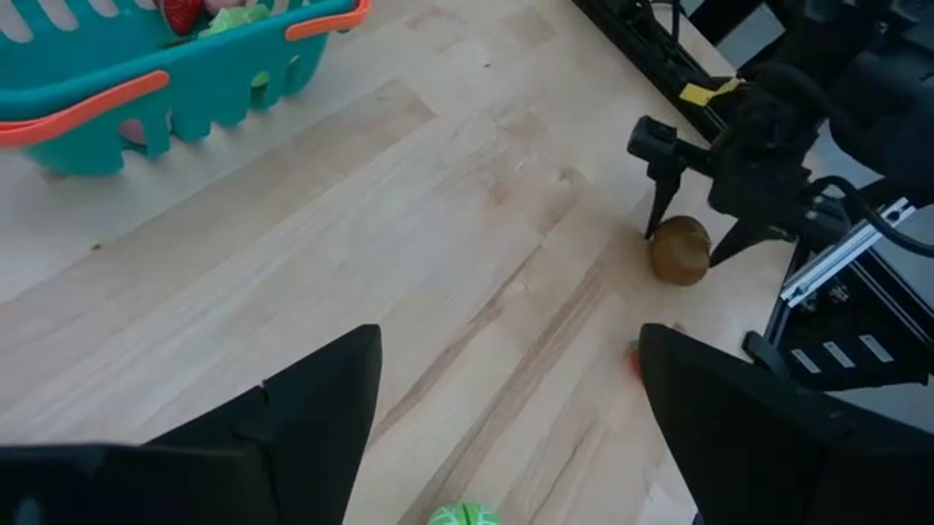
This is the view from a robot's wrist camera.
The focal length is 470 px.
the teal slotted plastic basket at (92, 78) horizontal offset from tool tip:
17.4 centimeters to the left
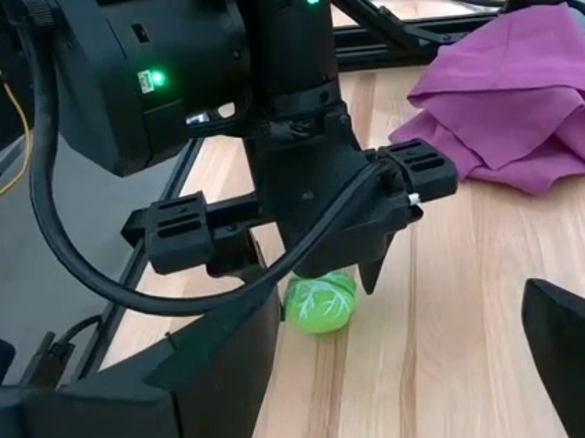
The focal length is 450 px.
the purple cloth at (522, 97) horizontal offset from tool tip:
12.3 centimeters to the right
